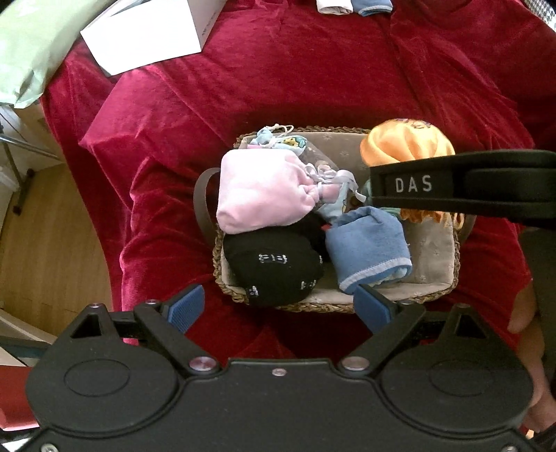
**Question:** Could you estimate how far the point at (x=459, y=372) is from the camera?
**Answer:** 0.049 m

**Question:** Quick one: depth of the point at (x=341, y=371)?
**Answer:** 0.060 m

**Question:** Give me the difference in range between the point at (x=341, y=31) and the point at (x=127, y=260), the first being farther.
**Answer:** 0.071 m

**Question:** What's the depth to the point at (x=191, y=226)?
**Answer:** 0.248 m

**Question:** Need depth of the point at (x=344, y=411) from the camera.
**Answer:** 0.047 m

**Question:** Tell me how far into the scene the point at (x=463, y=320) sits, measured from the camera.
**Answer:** 0.074 m

